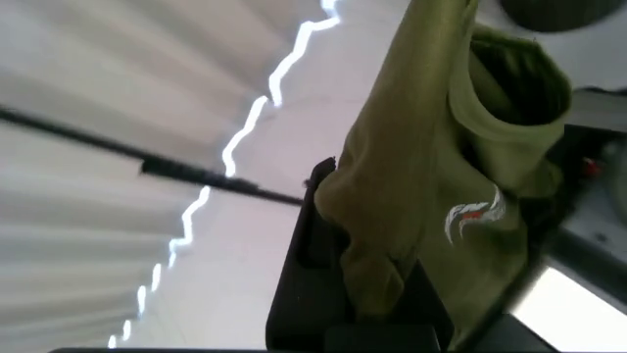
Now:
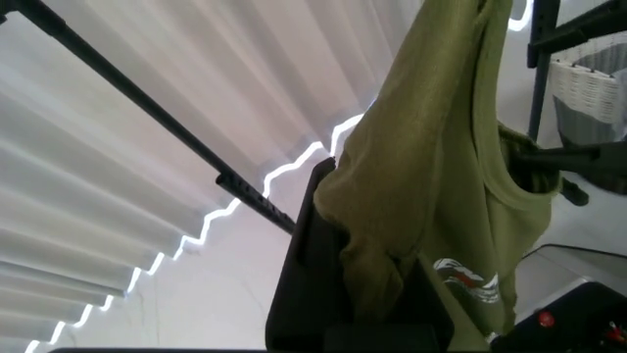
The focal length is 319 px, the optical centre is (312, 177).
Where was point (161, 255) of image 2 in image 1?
[157, 266]
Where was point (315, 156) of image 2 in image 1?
[264, 114]
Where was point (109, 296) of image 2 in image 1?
[126, 322]
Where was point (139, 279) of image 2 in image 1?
[147, 296]
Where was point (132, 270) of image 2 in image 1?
[136, 290]
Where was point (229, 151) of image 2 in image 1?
[174, 141]
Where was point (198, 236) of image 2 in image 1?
[183, 235]
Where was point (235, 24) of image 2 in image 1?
[111, 0]
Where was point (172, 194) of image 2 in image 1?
[138, 206]
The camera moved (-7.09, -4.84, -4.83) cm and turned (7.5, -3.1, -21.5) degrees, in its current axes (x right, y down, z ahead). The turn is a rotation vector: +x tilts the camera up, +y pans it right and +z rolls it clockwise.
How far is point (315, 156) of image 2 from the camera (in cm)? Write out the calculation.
Same point in image 1: (264, 114)
Lens distortion: small
Corrected for the turn = (264, 114) rotated by (-7.5, 3.1, 21.5) degrees = (300, 146)
Parallax in x = 300 - 315 = -15 px
Pixels from centre = 300 - 312 = -12 px
Depth = (focal length × move right - pixels from centre × move ahead) / parallax = (319 × (-7.09) - (-12) × (-4.83)) / (-15) = (-2261.71 - 57.96) / (-15) = -2319.67 / (-15) = 154.6 cm
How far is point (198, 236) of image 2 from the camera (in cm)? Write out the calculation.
Same point in image 1: (183, 235)
Lens distortion: small
Corrected for the turn = (183, 235) rotated by (-7.5, 3.1, 21.5) degrees = (180, 228)
Parallax in x = 180 - 198 = -18 px
Pixels from centre = 180 - 312 = -132 px
Depth = (focal length × move right - pixels from centre × move ahead) / parallax = (319 × (-7.09) - (-132) × (-4.83)) / (-18) = (-2261.71 - 637.56) / (-18) = -2899.27 / (-18) = 161.1 cm
